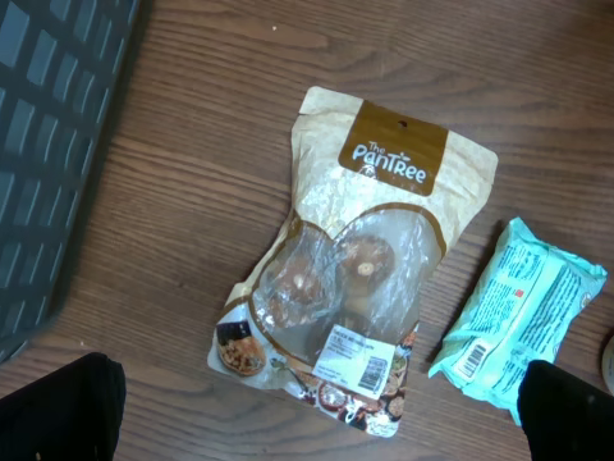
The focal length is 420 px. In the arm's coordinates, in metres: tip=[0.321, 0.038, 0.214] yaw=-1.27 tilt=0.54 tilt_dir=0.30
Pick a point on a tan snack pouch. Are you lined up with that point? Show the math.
Tan snack pouch: pixel (314, 333)
Where the gripper would land: (316, 304)
Gap right in the image ≈ -0.001 m
Gap up in the image ≈ -0.020 m
Image right, in the arm's axes = (cos(yaw), sin(yaw)) = (cos(-1.27), sin(-1.27)) = (0.296, -0.955)
Image up, in the arm's axes = (-sin(yaw), cos(yaw)) = (0.955, 0.296)
Move = gap right * image right + gap up * image up = -0.001 * (0.296, -0.955) + (-0.020) * (0.955, 0.296) = (-0.019, -0.005) m
Target = tip + move = (0.321, 0.038) + (-0.019, -0.005) = (0.302, 0.033) m
Length of the move = sqrt((-0.019)^2 + (-0.005)^2) = 0.01965 m
Lined up (within 0.02 m)? 0.01965 < 0.02, so yes
